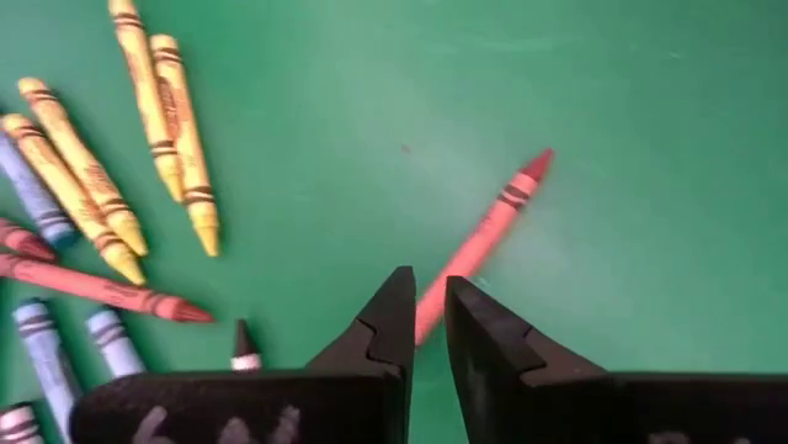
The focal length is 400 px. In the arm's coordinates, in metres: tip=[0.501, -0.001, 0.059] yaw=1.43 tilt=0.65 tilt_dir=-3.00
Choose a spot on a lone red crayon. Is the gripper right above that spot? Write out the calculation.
Lone red crayon: pixel (484, 241)
Going straight down, the gripper lands at: (445, 299)
Error right in the image: about 0.014 m
Error up in the image: about 0.020 m
Image right, in the arm's axes = (cos(yaw), sin(yaw)) = (cos(1.43), sin(1.43)) = (0.140, 0.990)
Image up, in the arm's axes = (-sin(yaw), cos(yaw)) = (-0.990, 0.140)
Move = error right * image right + error up * image up = 0.014 * (0.140, 0.990) + 0.020 * (-0.990, 0.140) = (-0.018, 0.017) m
Goal = tip + move = (0.501, -0.001) + (-0.018, 0.017) = (0.483, 0.016) m
Distance to move = sqrt((-0.018)^2 + 0.017^2) = 0.025 m
Lined up (within 0.02 m)? 0.025 >= 0.02, so no
